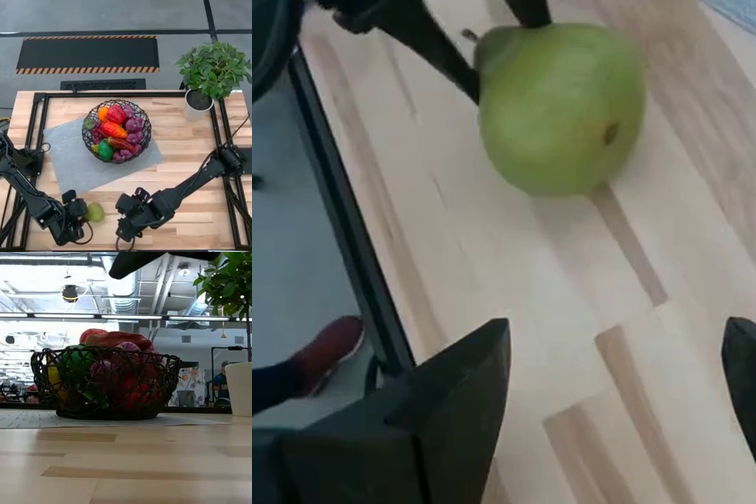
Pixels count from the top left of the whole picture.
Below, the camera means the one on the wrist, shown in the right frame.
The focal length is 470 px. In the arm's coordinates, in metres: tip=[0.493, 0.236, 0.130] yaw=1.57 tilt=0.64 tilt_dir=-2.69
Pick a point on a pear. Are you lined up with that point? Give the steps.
Pear: pixel (559, 106)
Going straight down, the gripper lands at: (673, 347)
Offset right in the image ~ -0.035 m
Offset up in the image ~ 0.097 m
Image right, in the arm's axes = (cos(yaw), sin(yaw)) = (cos(1.57), sin(1.57)) = (0.001, 1.000)
Image up, in the arm's axes = (-sin(yaw), cos(yaw)) = (-1.000, 0.001)
Move = offset right * image right + offset up * image up = -0.035 * (0.001, 1.000) + 0.097 * (-1.000, 0.001) = (-0.097, -0.035) m
New position = tip + move = (0.493, 0.236) + (-0.097, -0.035) = (0.396, 0.201) m
Distance to move = sqrt((-0.097)**2 + (-0.035)**2) = 0.103 m
Lined up (within 0.02 m)? 0.103 >= 0.02, so no
